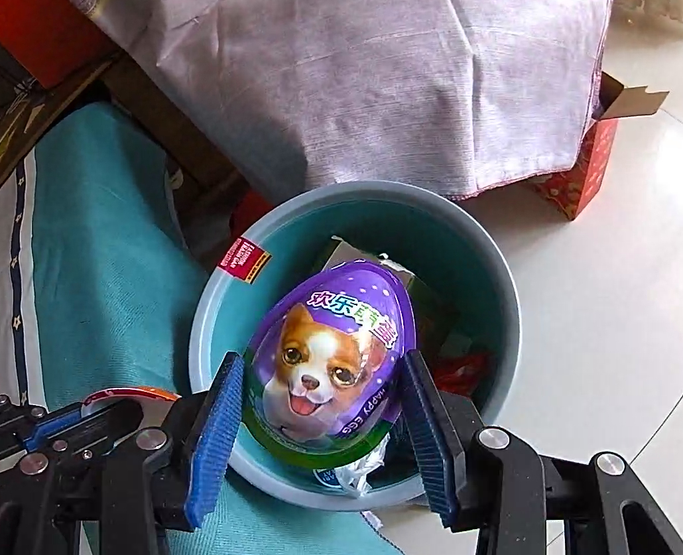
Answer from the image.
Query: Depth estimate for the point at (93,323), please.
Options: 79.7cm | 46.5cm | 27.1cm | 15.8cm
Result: 27.1cm
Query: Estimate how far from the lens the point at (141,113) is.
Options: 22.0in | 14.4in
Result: 22.0in
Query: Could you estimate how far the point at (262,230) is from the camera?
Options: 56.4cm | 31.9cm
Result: 31.9cm
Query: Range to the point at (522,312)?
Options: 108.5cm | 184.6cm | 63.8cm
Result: 63.8cm
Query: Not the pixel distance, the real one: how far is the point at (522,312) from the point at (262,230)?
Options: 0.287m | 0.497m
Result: 0.497m
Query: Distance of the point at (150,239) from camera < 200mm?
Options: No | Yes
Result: No
